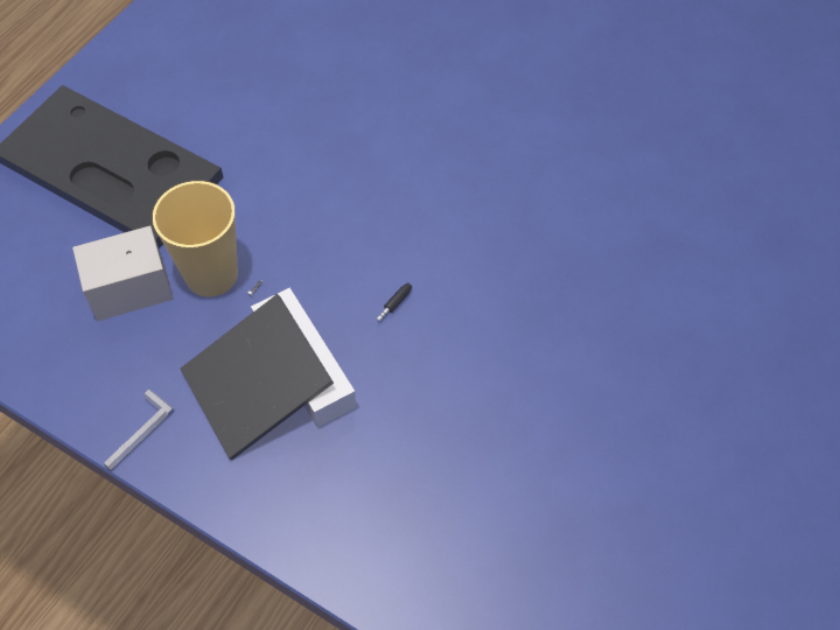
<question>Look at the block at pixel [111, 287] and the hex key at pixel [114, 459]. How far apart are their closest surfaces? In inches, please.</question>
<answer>3.2 inches</answer>
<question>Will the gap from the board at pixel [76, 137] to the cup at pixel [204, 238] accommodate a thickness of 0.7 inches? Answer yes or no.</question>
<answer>Yes</answer>
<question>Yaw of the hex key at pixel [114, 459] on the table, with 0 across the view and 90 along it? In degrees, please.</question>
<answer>50°</answer>
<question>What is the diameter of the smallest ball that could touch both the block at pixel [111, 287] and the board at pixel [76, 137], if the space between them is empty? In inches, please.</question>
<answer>0.3 inches</answer>
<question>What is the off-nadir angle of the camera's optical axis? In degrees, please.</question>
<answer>31°</answer>
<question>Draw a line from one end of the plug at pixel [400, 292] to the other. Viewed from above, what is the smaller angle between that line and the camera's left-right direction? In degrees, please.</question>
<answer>53°</answer>
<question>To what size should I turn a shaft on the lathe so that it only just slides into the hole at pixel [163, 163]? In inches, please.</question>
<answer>1.2 inches</answer>
